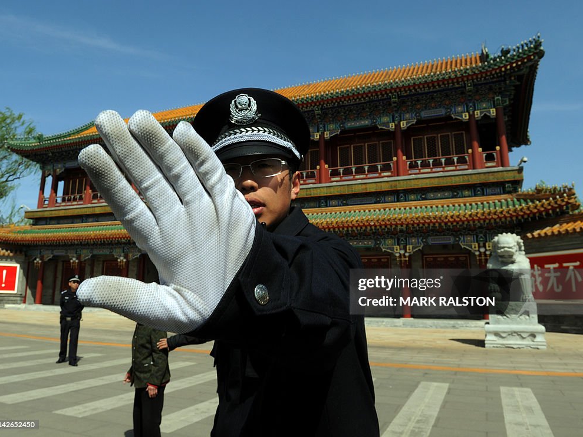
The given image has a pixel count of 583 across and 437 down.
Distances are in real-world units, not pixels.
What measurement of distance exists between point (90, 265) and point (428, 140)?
16095 millimetres

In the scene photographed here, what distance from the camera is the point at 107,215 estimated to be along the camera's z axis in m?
18.1

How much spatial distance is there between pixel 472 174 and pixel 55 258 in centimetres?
1916

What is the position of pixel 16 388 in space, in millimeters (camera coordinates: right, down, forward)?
(-3439, 2127, 4844)

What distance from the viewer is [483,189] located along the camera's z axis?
1285 centimetres

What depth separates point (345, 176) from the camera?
1463cm

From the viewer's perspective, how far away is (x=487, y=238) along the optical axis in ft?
40.5

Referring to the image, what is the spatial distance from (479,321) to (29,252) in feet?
65.4

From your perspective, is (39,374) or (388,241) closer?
(39,374)

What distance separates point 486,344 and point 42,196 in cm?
2092

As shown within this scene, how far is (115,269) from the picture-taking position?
1781cm

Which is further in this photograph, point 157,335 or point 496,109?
point 496,109

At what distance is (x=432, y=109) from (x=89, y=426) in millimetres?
13783

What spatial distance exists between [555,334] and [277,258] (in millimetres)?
13161

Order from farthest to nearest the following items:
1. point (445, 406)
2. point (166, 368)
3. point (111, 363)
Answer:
point (111, 363), point (445, 406), point (166, 368)

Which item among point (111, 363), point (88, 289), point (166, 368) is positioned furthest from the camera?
point (111, 363)

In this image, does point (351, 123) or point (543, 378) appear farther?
point (351, 123)

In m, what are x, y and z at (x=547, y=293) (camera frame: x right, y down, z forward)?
(7.23, 2.10, 10.96)

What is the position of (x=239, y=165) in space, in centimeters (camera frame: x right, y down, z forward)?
(-15, -15, 112)

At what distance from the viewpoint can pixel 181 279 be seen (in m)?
0.58

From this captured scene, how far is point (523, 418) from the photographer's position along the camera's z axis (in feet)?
12.9

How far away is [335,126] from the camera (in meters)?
15.1

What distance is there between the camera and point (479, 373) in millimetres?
6098
